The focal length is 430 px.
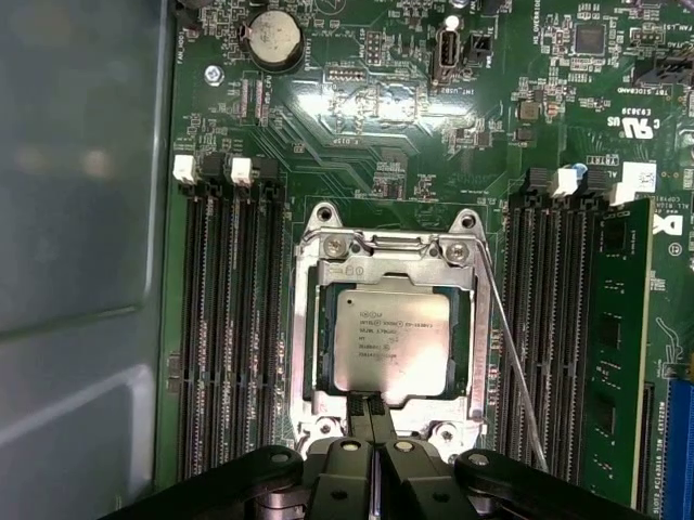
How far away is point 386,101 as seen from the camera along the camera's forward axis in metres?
0.17

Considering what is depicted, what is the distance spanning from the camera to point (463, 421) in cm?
16.8

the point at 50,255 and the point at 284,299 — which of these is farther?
the point at 284,299

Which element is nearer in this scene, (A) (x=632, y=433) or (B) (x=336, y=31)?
(A) (x=632, y=433)

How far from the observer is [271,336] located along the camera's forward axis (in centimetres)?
17.0

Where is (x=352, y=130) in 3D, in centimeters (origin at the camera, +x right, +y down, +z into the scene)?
(0.3, -5.5, 17.0)

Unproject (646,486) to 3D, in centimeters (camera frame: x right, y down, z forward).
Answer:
(12.1, 8.8, 17.1)

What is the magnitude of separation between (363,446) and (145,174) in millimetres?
123

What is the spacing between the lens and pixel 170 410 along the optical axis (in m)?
0.17

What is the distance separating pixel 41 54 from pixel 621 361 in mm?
194

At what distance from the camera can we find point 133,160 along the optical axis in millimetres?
151

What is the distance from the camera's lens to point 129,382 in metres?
0.16

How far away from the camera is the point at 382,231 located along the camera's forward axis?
0.547 feet

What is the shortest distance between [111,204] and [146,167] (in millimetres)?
28

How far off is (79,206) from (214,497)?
0.09 meters

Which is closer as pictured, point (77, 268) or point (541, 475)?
point (541, 475)

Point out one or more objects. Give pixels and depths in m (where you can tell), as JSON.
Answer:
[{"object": "thin wire socket lever", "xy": [512, 358]}, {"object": "metal socket bracket", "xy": [299, 356], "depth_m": 0.170}, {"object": "green motherboard", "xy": [358, 119], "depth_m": 0.170}, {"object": "module", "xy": [617, 347], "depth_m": 0.148}, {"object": "cpu", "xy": [392, 342], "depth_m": 0.163}]

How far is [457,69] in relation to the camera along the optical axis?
169 millimetres
